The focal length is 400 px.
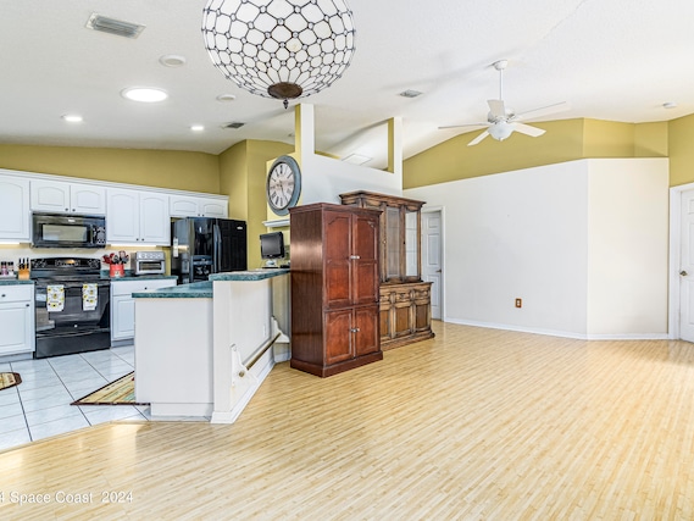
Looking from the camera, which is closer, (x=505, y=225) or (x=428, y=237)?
(x=505, y=225)

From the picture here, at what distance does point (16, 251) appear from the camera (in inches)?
188

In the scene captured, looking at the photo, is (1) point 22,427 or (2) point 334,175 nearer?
(1) point 22,427

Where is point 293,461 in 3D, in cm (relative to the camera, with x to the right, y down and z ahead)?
(-30, 112, 225)

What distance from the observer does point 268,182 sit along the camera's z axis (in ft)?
16.5

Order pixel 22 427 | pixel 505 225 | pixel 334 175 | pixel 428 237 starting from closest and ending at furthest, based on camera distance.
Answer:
pixel 22 427 < pixel 334 175 < pixel 505 225 < pixel 428 237

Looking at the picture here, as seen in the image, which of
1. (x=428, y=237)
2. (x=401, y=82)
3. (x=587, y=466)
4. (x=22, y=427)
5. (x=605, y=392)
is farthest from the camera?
(x=428, y=237)

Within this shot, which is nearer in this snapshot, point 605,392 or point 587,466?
point 587,466

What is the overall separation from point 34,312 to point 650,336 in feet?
24.9

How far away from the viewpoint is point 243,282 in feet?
10.9

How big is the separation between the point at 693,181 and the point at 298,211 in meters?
4.95

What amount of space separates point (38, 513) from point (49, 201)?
4054 mm

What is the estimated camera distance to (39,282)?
4.49 meters

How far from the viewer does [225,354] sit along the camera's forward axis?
9.12 ft

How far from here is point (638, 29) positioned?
3.22 m

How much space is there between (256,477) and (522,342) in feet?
13.8

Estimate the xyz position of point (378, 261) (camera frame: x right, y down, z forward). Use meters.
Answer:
(0.36, 0.01, 4.61)

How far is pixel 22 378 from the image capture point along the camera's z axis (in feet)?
12.3

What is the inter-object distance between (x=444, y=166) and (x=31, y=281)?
5.98m

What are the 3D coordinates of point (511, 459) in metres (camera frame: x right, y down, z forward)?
(0.93, 1.12, 2.26)

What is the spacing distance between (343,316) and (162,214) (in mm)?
3209

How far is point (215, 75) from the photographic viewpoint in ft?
11.3

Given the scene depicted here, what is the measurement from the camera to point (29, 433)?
2586mm
